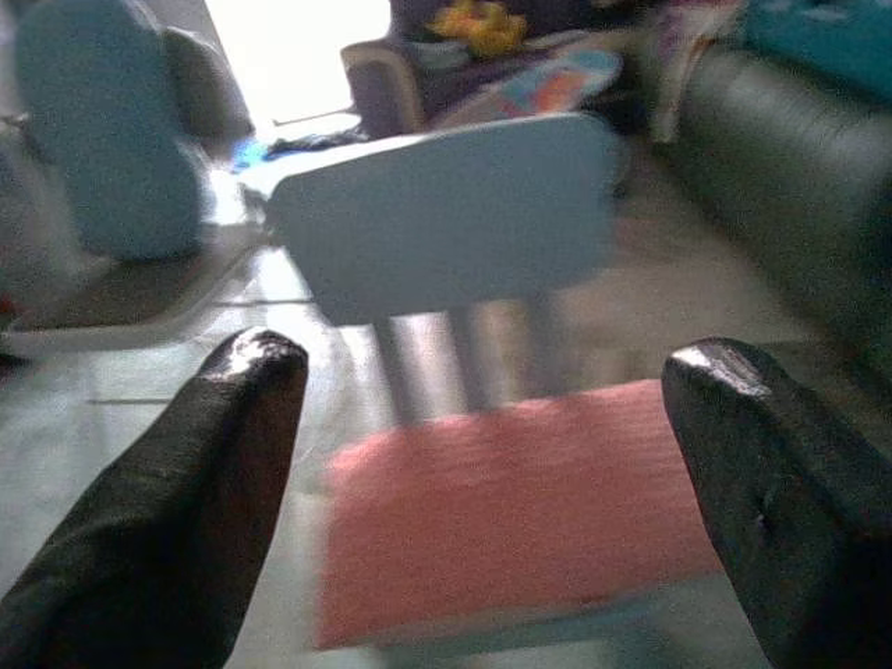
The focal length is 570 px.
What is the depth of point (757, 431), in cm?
7.5
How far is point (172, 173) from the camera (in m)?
0.921
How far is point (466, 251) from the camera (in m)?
0.586
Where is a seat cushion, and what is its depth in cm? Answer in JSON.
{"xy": [537, 508], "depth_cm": 51.5}
